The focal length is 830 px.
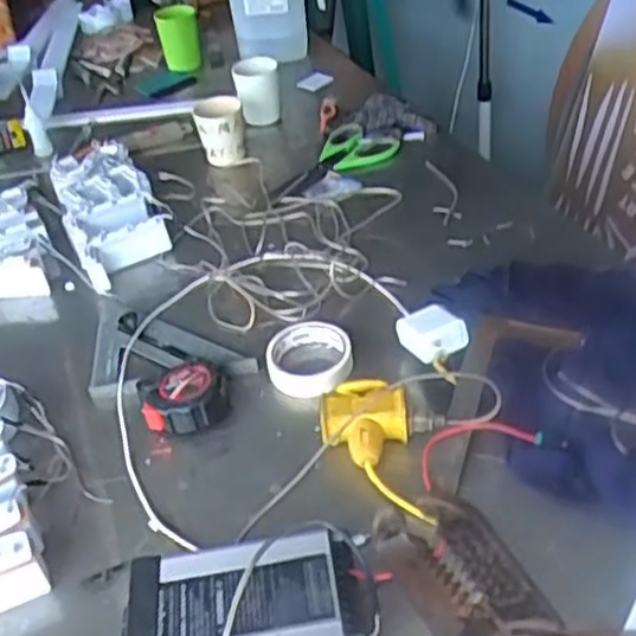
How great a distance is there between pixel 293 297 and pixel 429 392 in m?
0.260

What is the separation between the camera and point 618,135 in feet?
5.802

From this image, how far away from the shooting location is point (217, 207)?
117.8cm

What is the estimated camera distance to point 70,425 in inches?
34.90

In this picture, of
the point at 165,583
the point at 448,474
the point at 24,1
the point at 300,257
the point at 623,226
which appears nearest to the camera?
the point at 165,583

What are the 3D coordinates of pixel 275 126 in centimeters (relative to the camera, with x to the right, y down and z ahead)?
(-7.5, -34.0, 147.1)

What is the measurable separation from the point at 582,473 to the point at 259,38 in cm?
128.0

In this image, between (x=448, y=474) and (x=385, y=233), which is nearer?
(x=448, y=474)

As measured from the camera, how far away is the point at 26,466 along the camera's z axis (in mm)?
806

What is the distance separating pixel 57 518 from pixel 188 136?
0.837 m

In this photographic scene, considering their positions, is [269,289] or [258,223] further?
[258,223]

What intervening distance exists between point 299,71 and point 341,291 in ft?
2.870

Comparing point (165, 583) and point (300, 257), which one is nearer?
point (165, 583)

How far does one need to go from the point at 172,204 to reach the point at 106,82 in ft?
2.166

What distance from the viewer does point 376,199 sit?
119.3 centimetres

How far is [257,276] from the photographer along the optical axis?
1.057 meters

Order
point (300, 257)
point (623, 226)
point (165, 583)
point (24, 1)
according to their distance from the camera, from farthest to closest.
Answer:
point (24, 1) > point (623, 226) > point (300, 257) > point (165, 583)

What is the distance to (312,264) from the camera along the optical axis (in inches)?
42.14

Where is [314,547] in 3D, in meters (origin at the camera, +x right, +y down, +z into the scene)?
(-0.003, 0.184, 0.673)

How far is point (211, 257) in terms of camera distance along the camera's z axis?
1094mm

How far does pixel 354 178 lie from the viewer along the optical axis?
1.236 meters

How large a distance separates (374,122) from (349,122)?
4.2cm

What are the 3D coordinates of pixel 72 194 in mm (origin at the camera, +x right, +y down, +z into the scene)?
(-359, -181, 1229)
